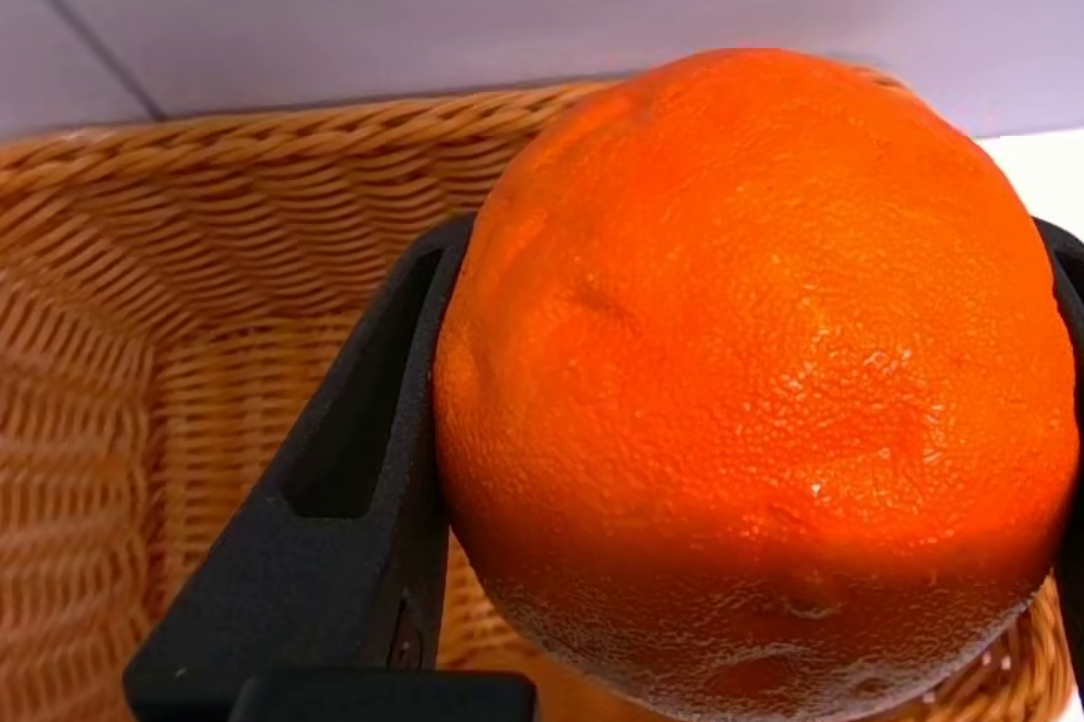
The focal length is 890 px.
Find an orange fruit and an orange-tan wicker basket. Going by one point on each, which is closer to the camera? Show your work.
Orange fruit: pixel (755, 369), depth ≈ 7.5 cm
Orange-tan wicker basket: pixel (121, 273), depth ≈ 27.1 cm
Comparison: 7.5 < 27.1
Closer to the camera: orange fruit
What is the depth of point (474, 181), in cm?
26.9
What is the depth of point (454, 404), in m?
0.089
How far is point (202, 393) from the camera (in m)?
0.291
